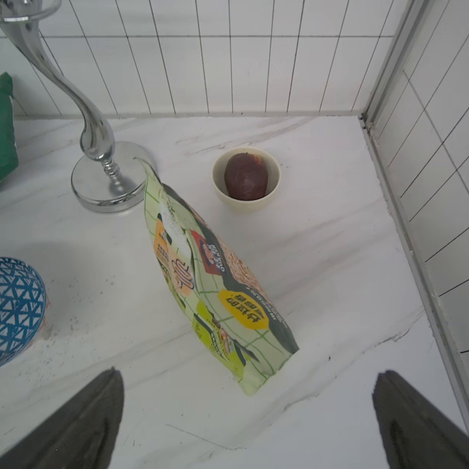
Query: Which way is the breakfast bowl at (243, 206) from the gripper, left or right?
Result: left
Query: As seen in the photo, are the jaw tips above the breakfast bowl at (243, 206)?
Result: no
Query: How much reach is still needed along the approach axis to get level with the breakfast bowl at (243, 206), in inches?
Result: roughly 13in
